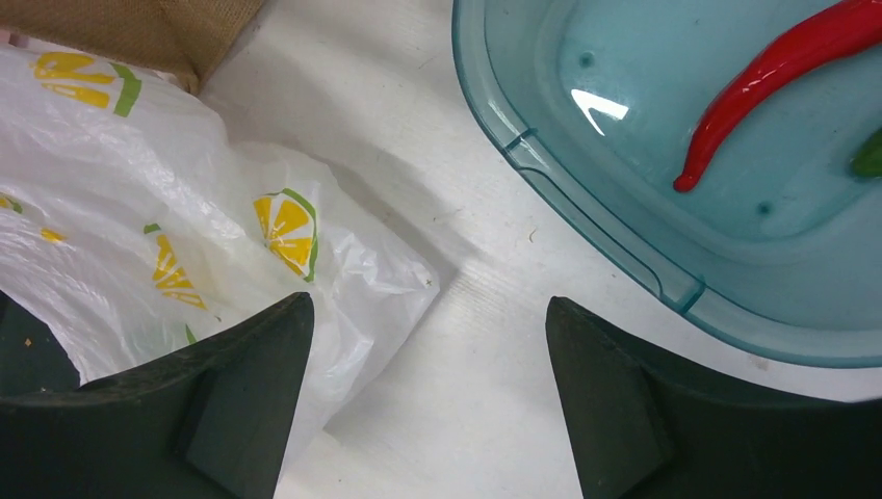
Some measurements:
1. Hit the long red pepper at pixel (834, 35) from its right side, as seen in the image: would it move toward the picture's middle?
yes
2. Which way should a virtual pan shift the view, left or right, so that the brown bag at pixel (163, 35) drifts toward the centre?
left
